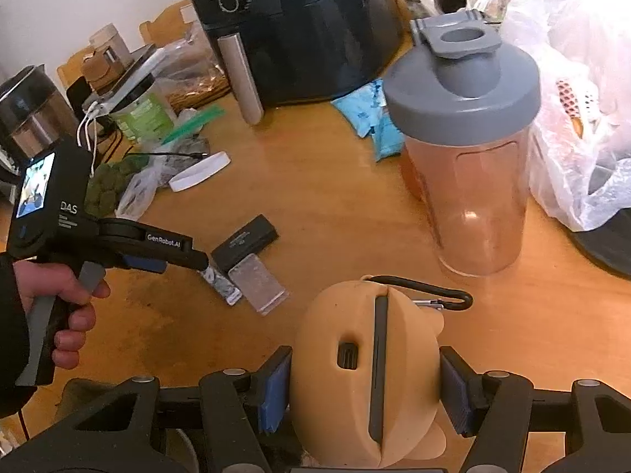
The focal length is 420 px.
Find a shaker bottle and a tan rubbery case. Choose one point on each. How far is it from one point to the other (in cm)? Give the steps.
Shaker bottle: pixel (462, 96), depth ~ 19.2 cm
Tan rubbery case: pixel (330, 397), depth ~ 10.8 cm
Offset across the image ~ 13.0 cm
Depth offset = 19.2 - 10.8 = 8.4 cm
Straight-line distance = sqrt(offset across the image**2 + depth offset**2) = sqrt(13.0**2 + 8.4**2) = 15.5 cm
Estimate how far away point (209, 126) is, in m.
0.624
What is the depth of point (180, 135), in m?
0.574
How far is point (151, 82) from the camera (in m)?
0.587
